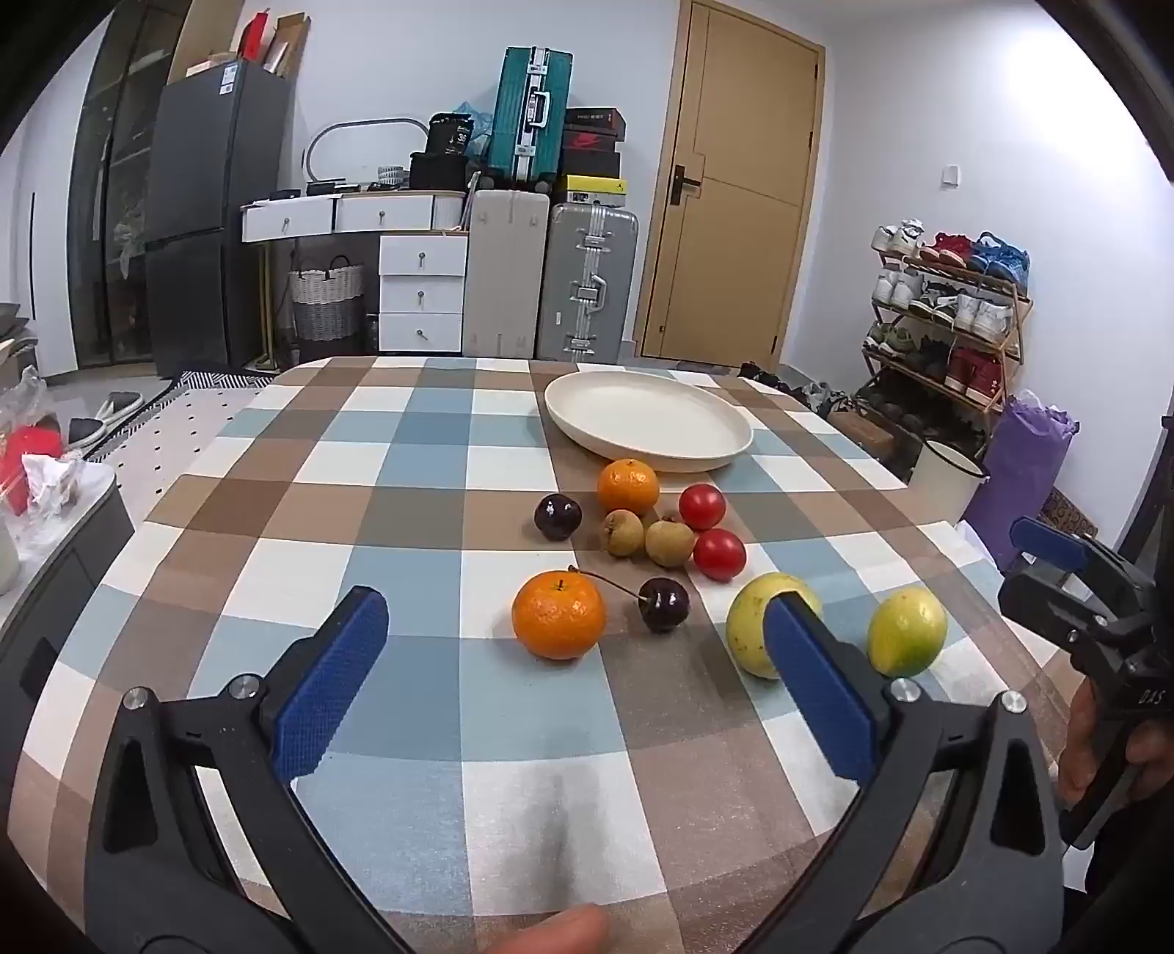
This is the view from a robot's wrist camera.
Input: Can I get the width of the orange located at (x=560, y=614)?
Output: I'd say 4.1 centimetres.
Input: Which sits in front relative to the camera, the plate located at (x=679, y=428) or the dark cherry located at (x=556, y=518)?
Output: The dark cherry is the nearer one.
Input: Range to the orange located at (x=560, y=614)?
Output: 18.1 centimetres.
